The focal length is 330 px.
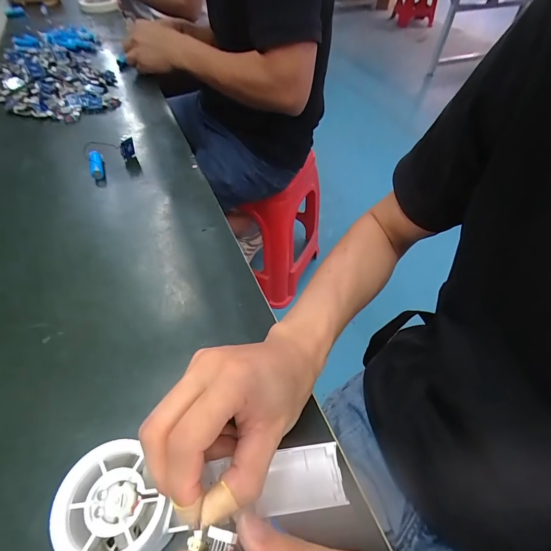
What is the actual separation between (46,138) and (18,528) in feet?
1.736

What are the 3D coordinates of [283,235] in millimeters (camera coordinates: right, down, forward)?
(25, -133, 1090)

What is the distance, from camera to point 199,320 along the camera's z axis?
0.301 meters

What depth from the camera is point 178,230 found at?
379 mm

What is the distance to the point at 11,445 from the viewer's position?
0.766 ft

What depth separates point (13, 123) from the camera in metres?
0.556

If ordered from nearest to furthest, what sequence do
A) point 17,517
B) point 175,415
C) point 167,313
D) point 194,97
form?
point 175,415 → point 17,517 → point 167,313 → point 194,97

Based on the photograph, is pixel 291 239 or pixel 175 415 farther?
pixel 291 239

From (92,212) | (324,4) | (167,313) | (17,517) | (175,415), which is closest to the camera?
(175,415)

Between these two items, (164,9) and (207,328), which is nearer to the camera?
(207,328)

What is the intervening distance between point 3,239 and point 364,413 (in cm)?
47.4

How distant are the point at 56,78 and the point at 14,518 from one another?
0.695m

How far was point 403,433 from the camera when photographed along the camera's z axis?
0.354 meters

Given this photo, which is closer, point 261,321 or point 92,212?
point 261,321

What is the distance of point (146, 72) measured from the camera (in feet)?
2.221

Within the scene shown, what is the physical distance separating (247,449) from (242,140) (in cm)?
72.5

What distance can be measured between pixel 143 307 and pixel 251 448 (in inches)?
7.15

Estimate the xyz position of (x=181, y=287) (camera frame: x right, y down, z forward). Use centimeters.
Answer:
(-9.3, 1.2, 32.2)

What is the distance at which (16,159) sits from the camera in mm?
460

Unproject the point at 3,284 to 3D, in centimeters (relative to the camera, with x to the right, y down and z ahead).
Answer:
(-28.0, 0.9, 33.7)

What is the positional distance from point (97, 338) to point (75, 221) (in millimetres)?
182

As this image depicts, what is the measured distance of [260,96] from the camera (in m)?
0.620

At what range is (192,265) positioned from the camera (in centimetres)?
34.4
